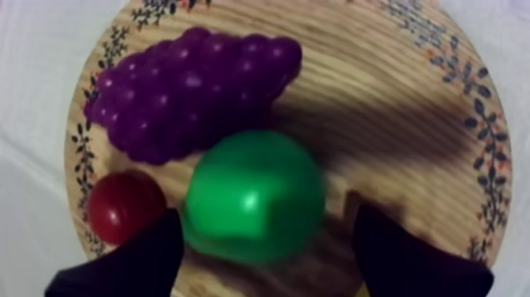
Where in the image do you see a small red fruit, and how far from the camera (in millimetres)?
(125, 207), 173 millimeters
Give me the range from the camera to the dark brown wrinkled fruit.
not found
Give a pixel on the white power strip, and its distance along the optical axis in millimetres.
not in frame
